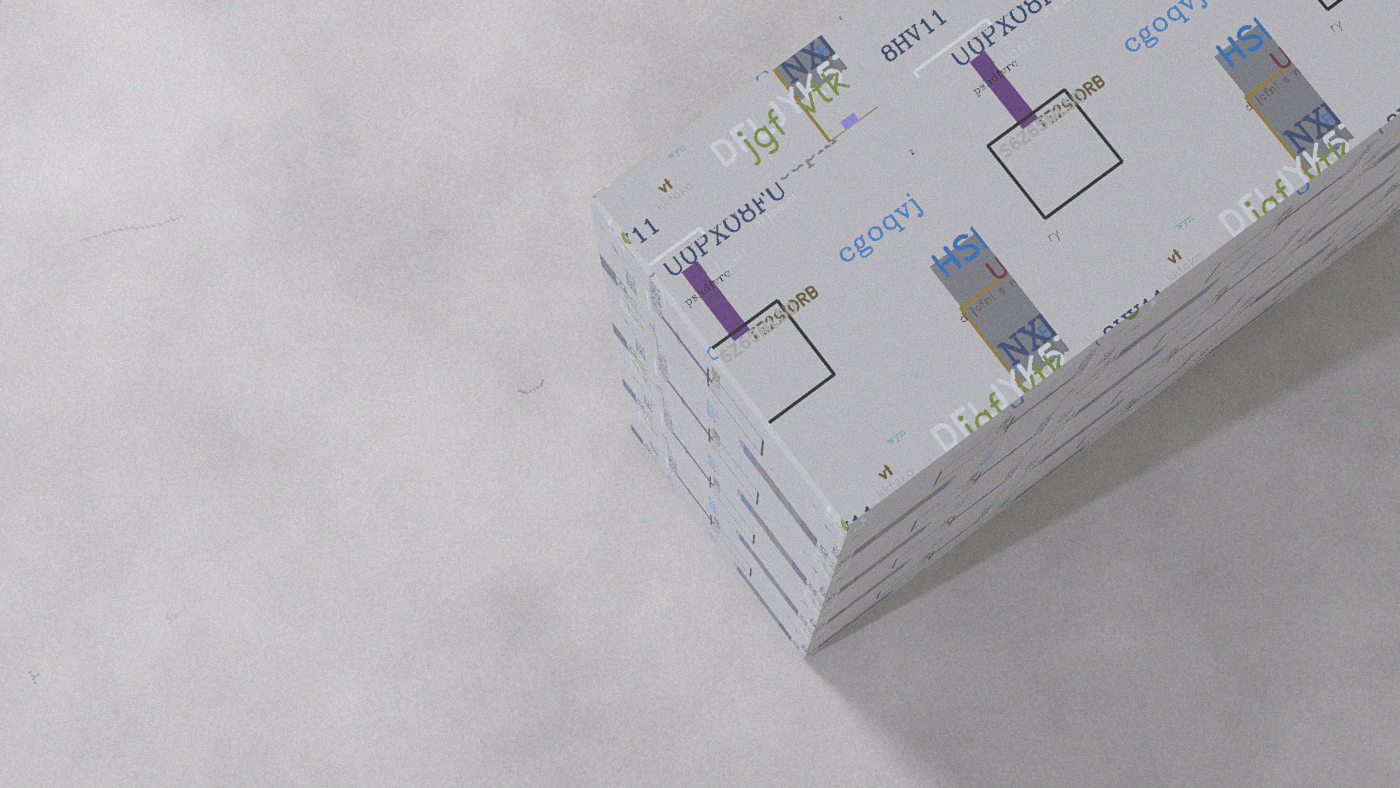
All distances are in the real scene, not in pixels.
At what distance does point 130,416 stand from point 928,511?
0.694 feet

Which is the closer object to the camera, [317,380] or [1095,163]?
[1095,163]

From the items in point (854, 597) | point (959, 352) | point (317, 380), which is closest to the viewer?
point (959, 352)

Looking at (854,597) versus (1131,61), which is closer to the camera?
(1131,61)

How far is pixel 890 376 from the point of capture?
0.39 metres

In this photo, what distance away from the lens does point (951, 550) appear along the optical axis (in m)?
0.58

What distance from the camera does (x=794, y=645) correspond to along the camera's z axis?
577 mm

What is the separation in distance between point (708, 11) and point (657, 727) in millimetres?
154

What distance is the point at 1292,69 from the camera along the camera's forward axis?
15.63 inches

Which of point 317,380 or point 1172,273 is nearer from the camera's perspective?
point 1172,273

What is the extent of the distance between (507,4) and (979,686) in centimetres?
17.8

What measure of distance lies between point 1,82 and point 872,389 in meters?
0.28

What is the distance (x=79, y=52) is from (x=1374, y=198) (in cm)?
27.7

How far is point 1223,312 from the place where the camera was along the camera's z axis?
0.50 meters

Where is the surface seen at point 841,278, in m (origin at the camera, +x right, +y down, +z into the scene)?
(0.020, -0.016, 0.392)

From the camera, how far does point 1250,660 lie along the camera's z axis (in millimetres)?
580

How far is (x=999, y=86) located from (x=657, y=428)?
0.15 m

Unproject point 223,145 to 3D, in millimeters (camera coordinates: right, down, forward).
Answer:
(-102, -53, 602)

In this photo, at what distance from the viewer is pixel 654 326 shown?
42.7 cm

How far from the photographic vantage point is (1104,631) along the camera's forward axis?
0.58 metres

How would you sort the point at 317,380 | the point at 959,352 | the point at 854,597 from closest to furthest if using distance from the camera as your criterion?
the point at 959,352 → the point at 854,597 → the point at 317,380

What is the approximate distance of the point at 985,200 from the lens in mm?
394

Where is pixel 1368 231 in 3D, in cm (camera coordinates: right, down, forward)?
(13.9, -3.4, 58.2)
